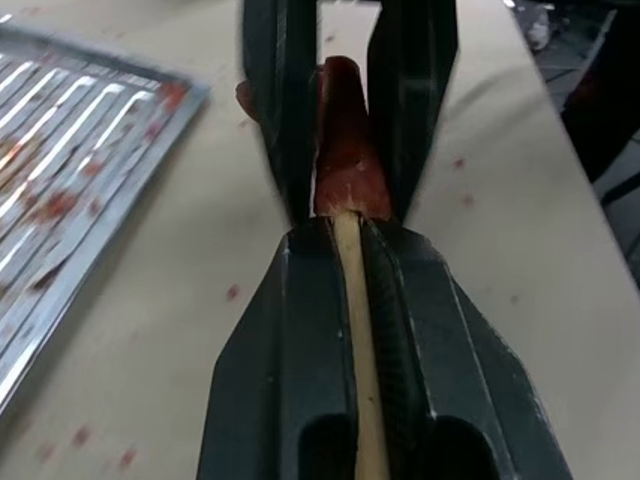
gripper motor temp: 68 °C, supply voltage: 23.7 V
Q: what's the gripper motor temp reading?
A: 68 °C
Q: Depth estimate for the sausage seen at (348,153), please. (Unit: millimetres)
A: 115 mm
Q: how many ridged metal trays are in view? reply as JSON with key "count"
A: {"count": 1}
Q: Find the distance between the surface at (472,179) and the camera. (Unit: millimetres)
A: 250 mm
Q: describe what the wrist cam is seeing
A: A black gripper holds a wooden stick with a reddish-brown, sausage-like piece at its end, over a pale table with red spots and a ridged, stained metal tray on the left.
Q: So how much further back is the surface at (589,282) than the surface at (161,476), then? (Unit: millimetres)
A: 72 mm
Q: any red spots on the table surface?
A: Yes, there are several small red spots on it.
